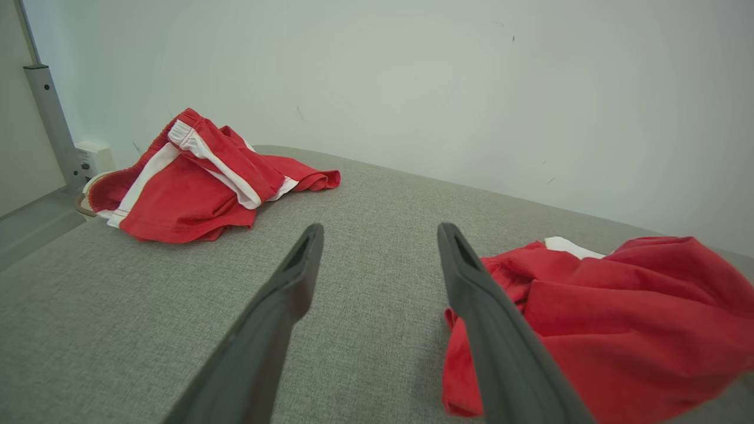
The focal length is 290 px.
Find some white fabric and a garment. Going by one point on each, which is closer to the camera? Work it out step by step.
White fabric: pixel (561, 242), depth ≈ 30.8 cm
Garment: pixel (192, 190), depth ≈ 25.6 cm
Compare the depths: 25.6 < 30.8
Answer: garment
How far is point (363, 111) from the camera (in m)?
0.584
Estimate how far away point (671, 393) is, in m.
0.153
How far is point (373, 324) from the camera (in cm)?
20.1
